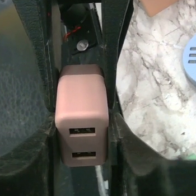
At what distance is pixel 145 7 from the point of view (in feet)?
1.534

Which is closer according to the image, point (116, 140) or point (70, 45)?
point (116, 140)

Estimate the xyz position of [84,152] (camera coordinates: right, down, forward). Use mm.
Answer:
(-7, 29, 131)

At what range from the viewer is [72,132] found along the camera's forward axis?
12.2cm

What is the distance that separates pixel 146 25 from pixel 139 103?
167mm

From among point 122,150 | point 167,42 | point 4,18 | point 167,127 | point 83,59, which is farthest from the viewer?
point 4,18

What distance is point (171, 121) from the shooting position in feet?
1.348

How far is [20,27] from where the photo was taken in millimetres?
694

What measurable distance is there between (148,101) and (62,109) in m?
0.343

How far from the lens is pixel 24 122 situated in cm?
56.6

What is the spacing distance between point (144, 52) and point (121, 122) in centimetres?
37.9

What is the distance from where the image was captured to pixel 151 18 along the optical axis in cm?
49.4

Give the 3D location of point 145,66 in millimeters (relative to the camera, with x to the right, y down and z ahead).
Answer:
(92, -61, 466)

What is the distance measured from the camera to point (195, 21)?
44.5cm

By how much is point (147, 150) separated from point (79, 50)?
1.591 feet

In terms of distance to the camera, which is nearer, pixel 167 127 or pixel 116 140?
pixel 116 140

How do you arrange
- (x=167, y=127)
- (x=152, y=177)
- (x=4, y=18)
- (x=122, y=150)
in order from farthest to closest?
(x=4, y=18), (x=167, y=127), (x=122, y=150), (x=152, y=177)

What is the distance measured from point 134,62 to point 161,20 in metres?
0.101

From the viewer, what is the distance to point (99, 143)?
0.124 m

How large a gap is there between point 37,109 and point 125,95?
0.706 feet

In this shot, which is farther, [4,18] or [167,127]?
[4,18]

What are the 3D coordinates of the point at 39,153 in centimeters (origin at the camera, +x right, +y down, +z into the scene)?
(-2.0, 1.9, 8.3)

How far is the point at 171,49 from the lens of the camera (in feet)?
1.480
